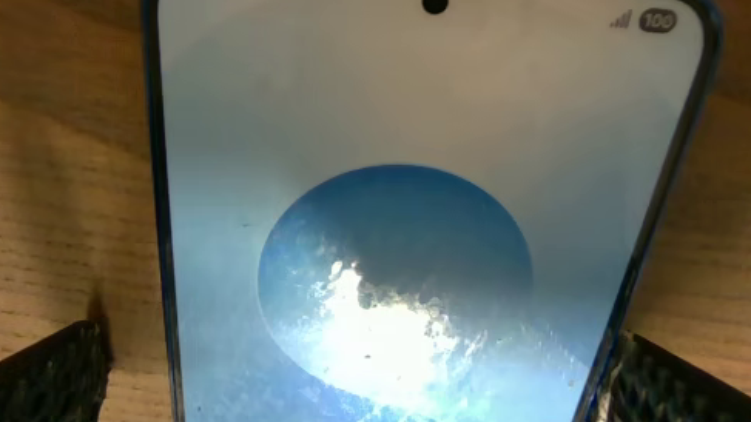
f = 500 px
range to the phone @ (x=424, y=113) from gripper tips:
5 cm.
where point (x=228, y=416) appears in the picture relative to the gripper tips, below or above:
Below.
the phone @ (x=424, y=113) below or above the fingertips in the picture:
Above.
